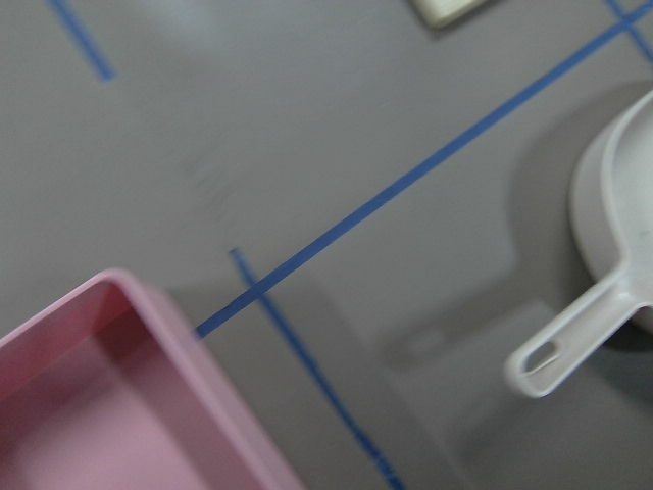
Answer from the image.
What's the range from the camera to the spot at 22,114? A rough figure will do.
37 cm
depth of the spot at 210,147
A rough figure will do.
38 cm
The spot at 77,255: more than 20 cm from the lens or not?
yes
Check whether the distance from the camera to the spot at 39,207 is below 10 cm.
no
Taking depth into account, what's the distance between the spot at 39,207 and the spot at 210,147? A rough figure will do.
14 cm
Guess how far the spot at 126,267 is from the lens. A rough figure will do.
37 cm
